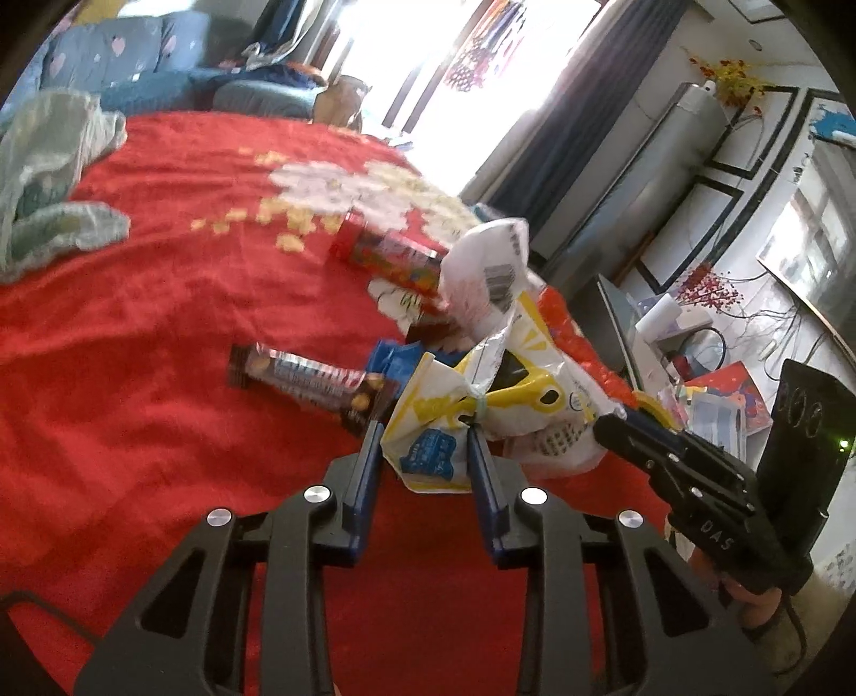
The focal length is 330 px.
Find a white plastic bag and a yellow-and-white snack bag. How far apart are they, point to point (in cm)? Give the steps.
White plastic bag: pixel (487, 263), depth ≈ 18.0 cm
Yellow-and-white snack bag: pixel (444, 429), depth ≈ 11.3 cm
Gap across the image ≈ 8.2 cm
Depth gap = 18.0 − 11.3 = 6.7 cm
Straight-line distance = √(gap across the image² + depth gap²) = √(8.2² + 6.7²) = 10.6 cm
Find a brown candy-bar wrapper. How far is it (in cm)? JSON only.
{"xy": [305, 378], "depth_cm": 13.6}
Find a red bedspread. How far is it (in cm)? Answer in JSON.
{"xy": [161, 332], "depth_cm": 12.4}
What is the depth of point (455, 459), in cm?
11.3
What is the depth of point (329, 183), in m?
0.322
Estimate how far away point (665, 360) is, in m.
1.017
